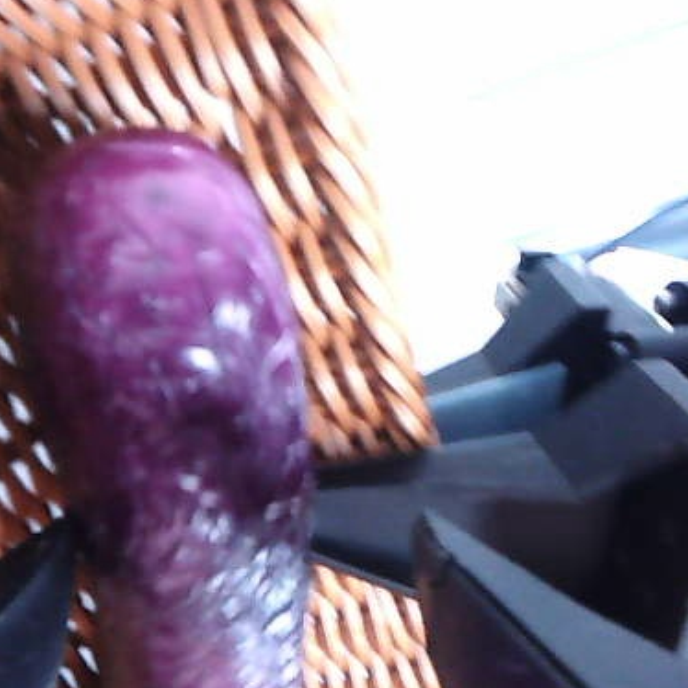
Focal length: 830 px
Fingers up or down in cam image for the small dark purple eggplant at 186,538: Up
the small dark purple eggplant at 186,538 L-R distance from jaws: Left 7 mm
